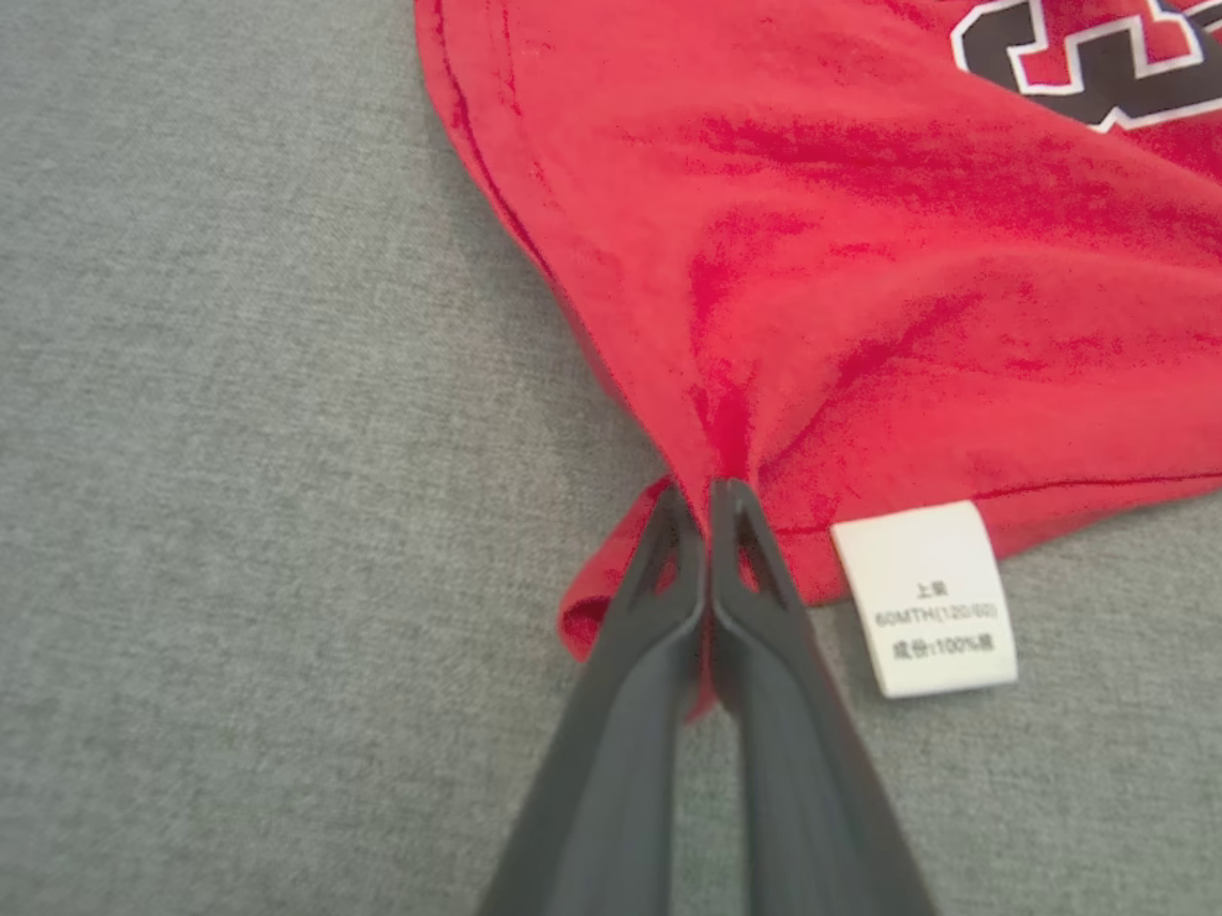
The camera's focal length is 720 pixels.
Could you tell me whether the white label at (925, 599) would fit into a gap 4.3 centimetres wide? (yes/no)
yes

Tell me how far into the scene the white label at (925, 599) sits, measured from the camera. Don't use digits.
eleven centimetres

